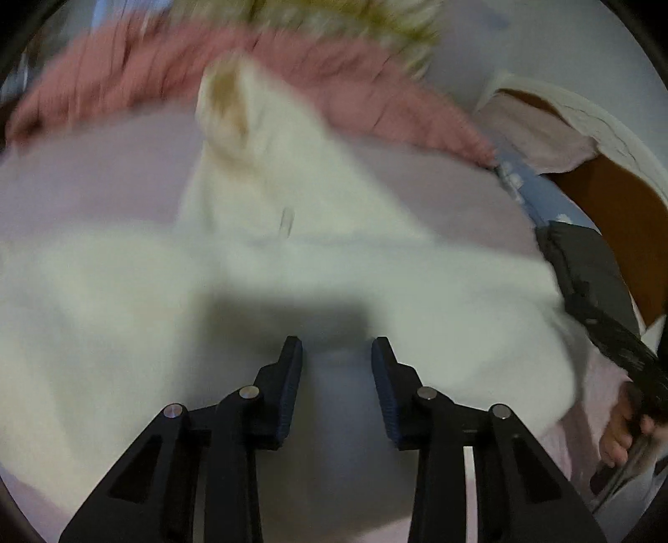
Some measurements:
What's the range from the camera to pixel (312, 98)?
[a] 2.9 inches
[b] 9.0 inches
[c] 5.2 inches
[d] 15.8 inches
[d]
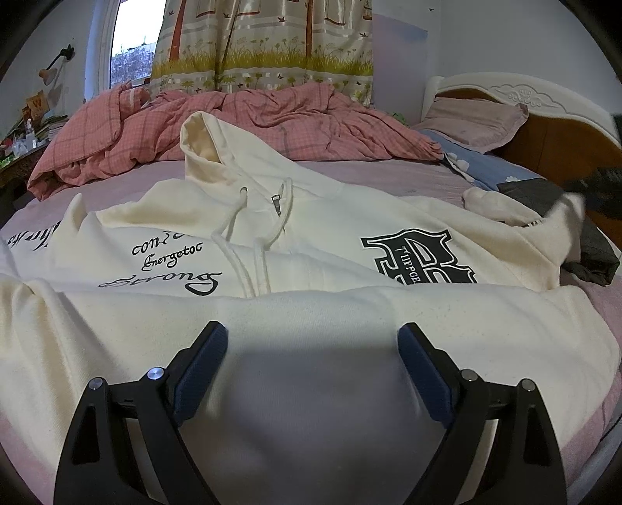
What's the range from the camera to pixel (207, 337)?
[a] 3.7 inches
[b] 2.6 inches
[a]
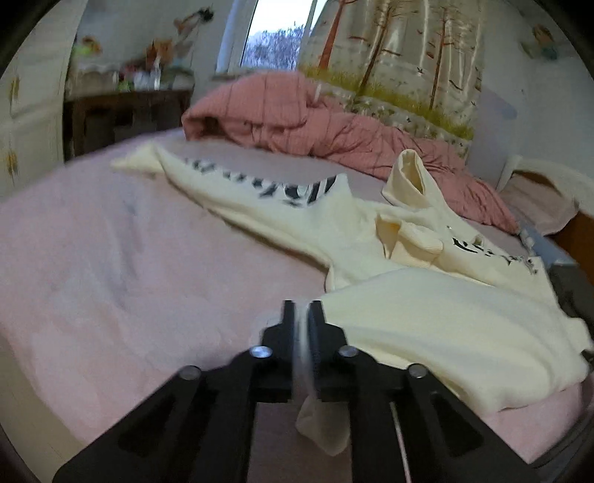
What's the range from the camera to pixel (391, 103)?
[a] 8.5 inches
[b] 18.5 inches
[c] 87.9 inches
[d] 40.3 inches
[d]
